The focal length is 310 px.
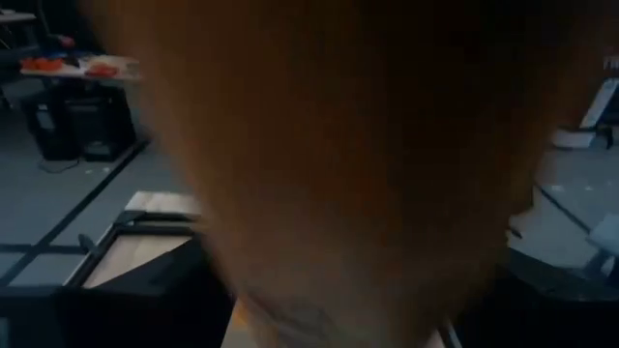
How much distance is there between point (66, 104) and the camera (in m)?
2.626

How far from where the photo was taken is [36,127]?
266.4 centimetres

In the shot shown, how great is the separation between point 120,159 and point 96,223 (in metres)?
0.993

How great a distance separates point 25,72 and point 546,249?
4295 millimetres

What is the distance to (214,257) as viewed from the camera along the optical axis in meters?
0.074

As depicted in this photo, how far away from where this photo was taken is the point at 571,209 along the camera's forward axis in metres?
2.543

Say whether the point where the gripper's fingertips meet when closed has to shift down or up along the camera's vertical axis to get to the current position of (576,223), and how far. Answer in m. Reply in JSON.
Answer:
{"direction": "down", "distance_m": 0.341}

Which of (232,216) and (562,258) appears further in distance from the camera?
(562,258)

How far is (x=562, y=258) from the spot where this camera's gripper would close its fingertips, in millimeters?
2566

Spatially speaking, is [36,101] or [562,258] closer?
[562,258]

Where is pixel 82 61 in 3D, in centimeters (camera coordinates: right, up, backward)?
(-217.2, 109.8, -294.0)

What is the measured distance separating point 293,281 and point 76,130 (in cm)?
340.1

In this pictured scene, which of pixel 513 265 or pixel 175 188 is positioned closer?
pixel 513 265

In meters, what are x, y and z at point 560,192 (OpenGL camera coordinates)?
(2.218, -0.141, -2.762)

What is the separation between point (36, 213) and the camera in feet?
7.172

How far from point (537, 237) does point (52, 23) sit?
213.77 inches

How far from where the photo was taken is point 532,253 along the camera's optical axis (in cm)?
205.3

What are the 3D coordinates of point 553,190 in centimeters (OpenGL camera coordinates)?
(217.7, -12.5, -278.8)

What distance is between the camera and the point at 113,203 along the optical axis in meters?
2.338

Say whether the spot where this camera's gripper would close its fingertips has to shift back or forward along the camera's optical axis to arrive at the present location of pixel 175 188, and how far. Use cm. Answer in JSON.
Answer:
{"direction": "forward", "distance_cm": 246.2}

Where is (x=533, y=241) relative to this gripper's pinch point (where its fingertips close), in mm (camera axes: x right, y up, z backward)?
(1540, -430, -2058)

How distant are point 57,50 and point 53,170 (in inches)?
45.61

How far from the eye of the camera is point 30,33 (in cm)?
340.2

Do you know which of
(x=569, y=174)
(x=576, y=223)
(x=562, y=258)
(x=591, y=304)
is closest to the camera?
(x=591, y=304)

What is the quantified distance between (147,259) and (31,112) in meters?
2.822

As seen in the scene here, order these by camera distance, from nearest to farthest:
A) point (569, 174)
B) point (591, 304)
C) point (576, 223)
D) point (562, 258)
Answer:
1. point (591, 304)
2. point (562, 258)
3. point (576, 223)
4. point (569, 174)

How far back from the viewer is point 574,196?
273.0cm
